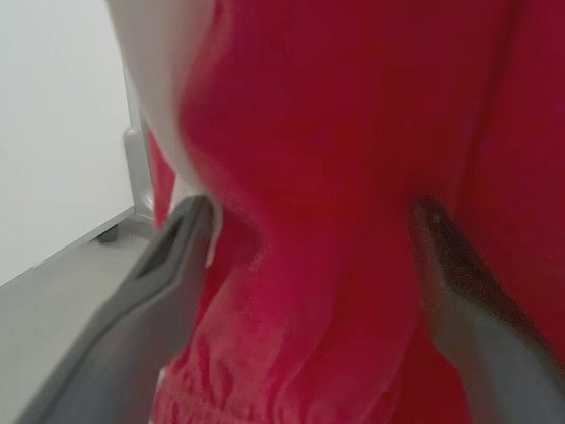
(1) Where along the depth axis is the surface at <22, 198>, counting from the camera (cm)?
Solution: 79.1
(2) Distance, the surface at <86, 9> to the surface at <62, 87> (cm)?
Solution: 13.4
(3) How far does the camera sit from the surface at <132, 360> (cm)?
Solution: 7.7
